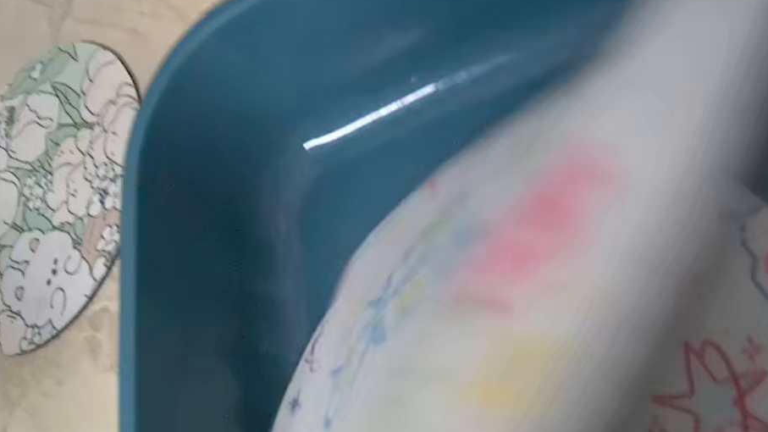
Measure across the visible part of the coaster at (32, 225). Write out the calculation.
Physical span: about 18.3 cm
Edge pixels: (15, 353), (59, 46)
Span in the image = sqrt((59 - 15)^2 + (353 - 46)^2) = 310 px
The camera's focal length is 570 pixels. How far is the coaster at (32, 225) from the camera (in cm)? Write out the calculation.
Depth = focal length * physical span / span in the image = 570 * 18.3 / 310 = 33.6 cm
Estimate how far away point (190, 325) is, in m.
0.199
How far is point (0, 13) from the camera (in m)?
0.423
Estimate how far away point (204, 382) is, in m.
0.198
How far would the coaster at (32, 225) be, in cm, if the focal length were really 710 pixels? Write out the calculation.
Depth = focal length * physical span / span in the image = 710 * 18.3 / 310 = 41.9 cm
